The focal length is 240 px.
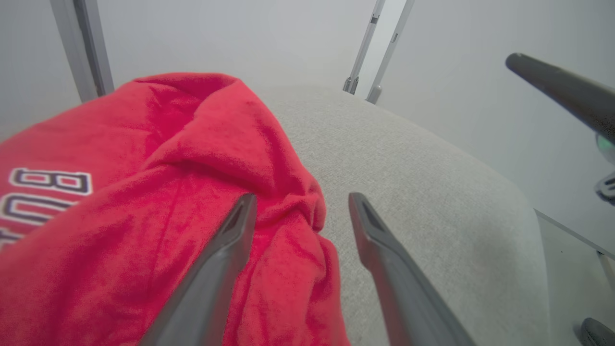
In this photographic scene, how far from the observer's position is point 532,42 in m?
0.67

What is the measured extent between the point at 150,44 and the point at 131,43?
0.04 meters

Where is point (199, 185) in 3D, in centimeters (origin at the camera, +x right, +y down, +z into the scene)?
(-4.4, 0.1, 9.6)

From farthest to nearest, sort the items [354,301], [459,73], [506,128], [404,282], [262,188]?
[459,73] → [506,128] → [354,301] → [262,188] → [404,282]

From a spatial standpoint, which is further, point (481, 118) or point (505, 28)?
point (481, 118)

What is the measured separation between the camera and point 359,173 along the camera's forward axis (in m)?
0.27

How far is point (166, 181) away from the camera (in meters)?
0.09

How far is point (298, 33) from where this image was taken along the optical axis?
30.39 inches

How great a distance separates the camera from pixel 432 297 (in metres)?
0.06

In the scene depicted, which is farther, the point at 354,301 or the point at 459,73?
the point at 459,73

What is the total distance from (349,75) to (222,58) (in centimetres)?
69.4

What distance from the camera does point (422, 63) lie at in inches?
39.19

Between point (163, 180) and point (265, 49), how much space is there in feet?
2.47

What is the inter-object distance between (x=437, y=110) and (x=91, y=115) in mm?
1159

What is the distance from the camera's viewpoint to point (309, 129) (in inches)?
13.23

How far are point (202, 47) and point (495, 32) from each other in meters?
0.90

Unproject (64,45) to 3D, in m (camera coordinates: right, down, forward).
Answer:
(-0.428, -0.245, 0.386)

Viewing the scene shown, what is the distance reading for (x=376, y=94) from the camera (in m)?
1.15

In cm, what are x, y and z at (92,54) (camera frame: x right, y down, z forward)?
(-41.1, -24.9, 42.7)

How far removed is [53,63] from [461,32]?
3.952 ft

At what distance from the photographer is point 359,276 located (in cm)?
16.8

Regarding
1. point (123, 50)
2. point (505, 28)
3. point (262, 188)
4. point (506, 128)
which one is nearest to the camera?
point (262, 188)
